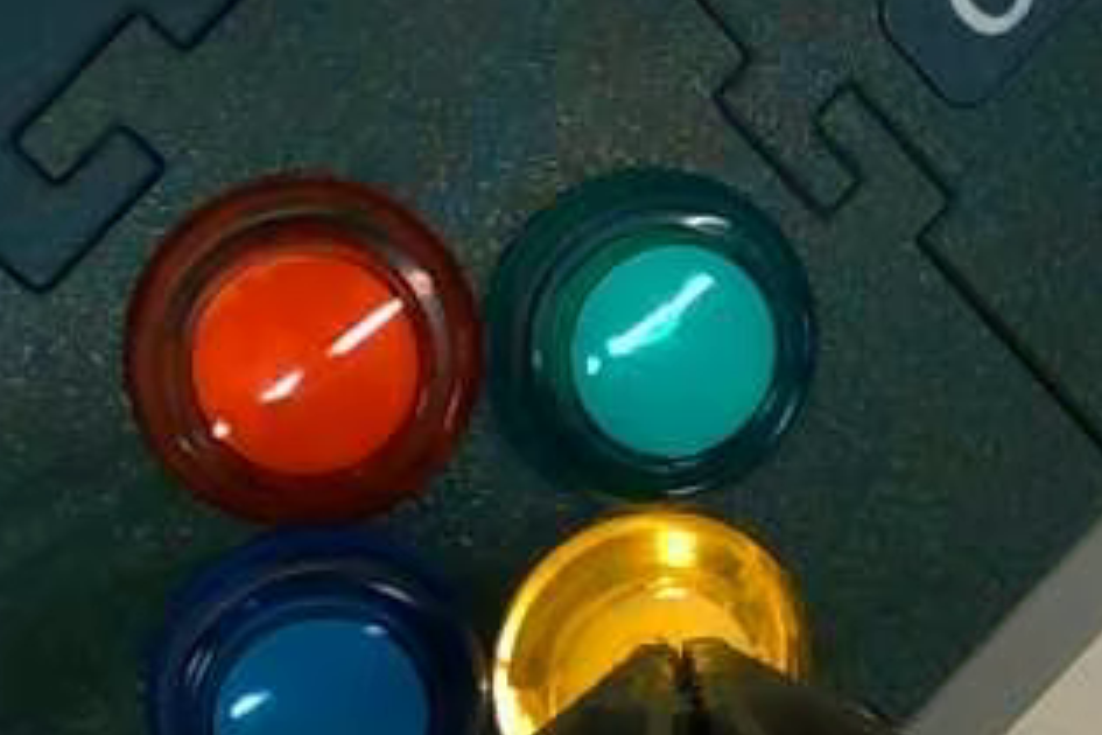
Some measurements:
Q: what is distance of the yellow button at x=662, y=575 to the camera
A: approximately 0.149m
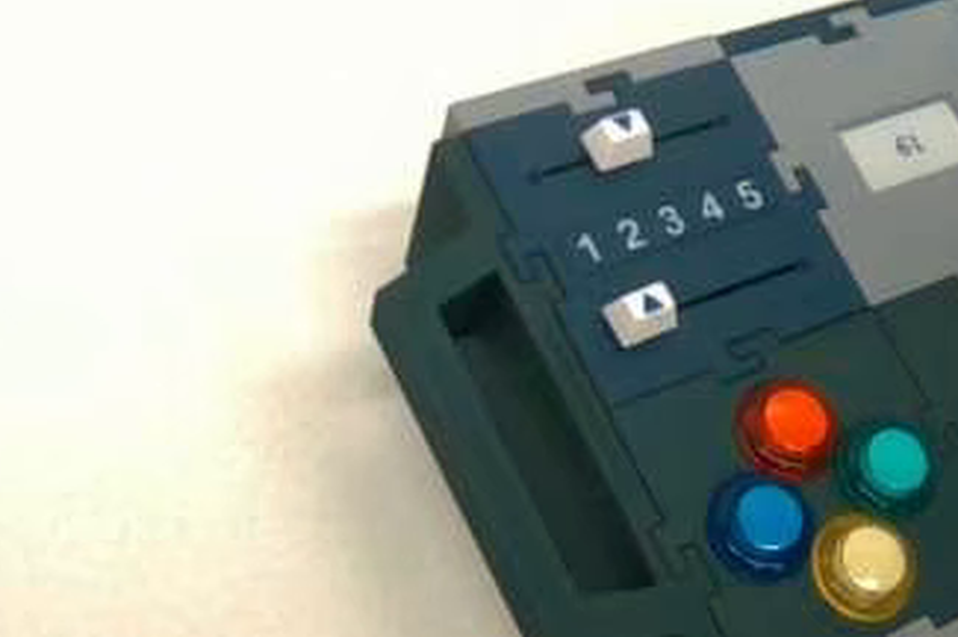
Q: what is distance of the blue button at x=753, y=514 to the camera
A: approximately 0.365m
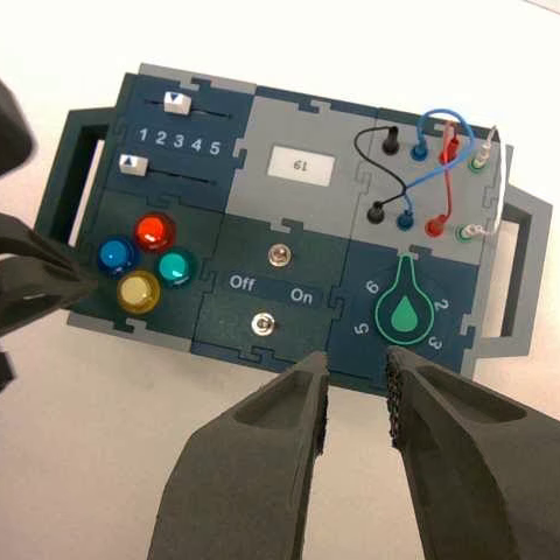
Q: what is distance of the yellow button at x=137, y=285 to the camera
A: approximately 0.369m
